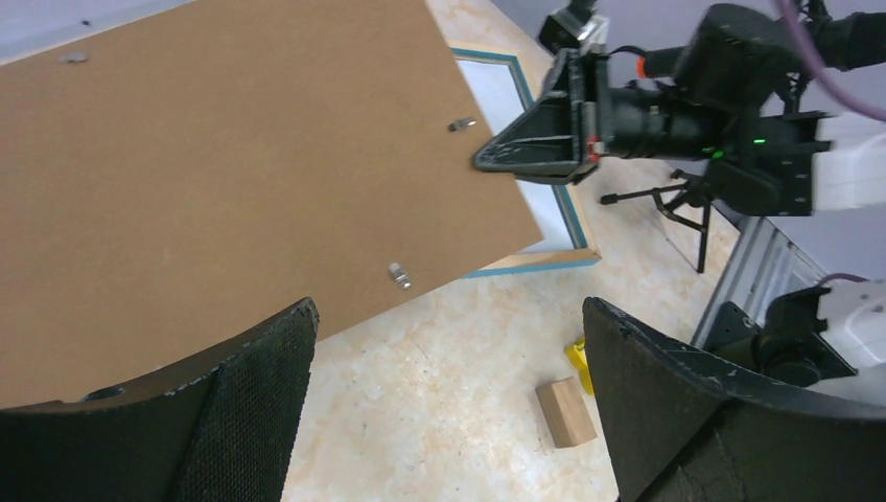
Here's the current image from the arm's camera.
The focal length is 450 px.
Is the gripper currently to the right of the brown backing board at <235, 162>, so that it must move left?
Yes.
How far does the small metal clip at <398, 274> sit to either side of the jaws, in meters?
left by 0.039
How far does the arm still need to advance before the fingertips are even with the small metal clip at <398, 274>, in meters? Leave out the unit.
0.123
